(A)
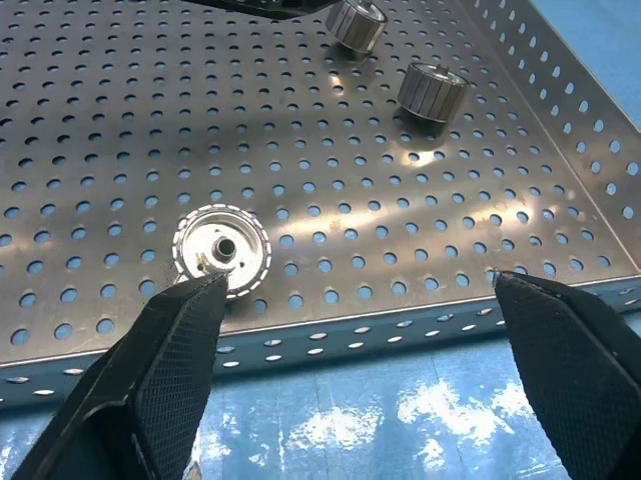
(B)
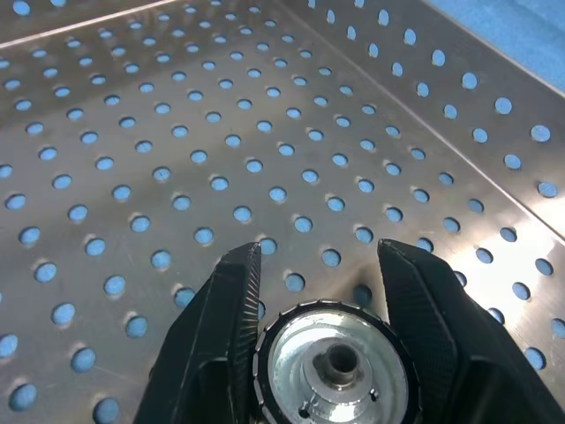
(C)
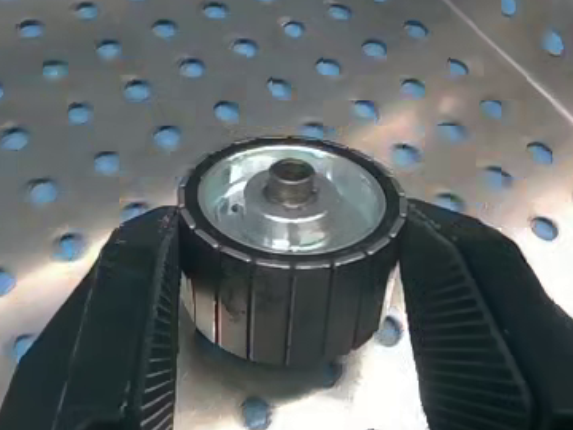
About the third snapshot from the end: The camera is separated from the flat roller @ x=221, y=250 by 150 mm.
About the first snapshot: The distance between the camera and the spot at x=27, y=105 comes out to 219 mm.
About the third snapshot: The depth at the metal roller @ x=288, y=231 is 98 mm.
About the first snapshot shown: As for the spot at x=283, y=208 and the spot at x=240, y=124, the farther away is the spot at x=240, y=124.
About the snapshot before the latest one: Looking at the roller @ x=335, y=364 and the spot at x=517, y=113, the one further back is the spot at x=517, y=113.
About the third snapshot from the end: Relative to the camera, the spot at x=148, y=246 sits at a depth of 181 mm.
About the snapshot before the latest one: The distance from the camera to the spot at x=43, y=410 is 94 mm.
